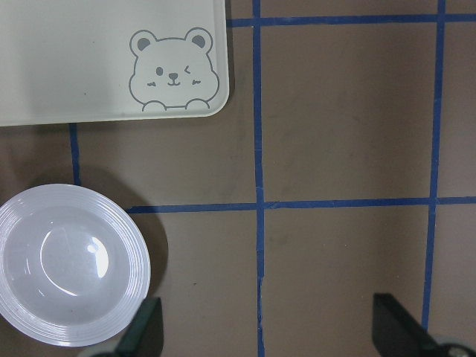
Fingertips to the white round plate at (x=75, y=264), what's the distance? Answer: about 398 millimeters
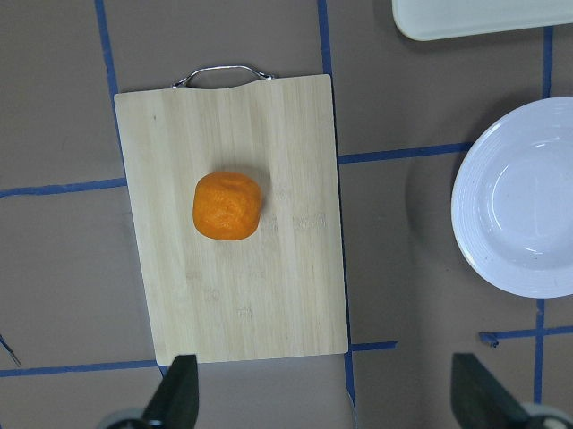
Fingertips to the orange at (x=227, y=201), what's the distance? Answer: about 276 millimeters
